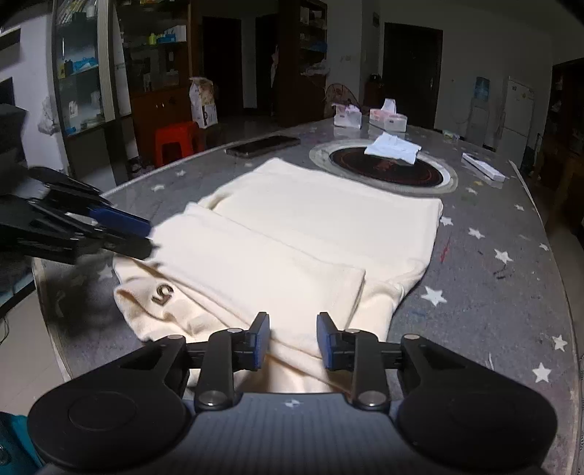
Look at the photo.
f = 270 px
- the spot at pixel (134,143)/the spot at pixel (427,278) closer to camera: The spot at pixel (427,278)
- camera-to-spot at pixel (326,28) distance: 3.17 metres
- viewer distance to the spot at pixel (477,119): 3.30 metres
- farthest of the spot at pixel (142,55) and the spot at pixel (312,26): The spot at pixel (312,26)
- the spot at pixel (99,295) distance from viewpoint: 0.21 metres
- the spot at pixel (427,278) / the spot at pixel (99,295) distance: 0.31 metres
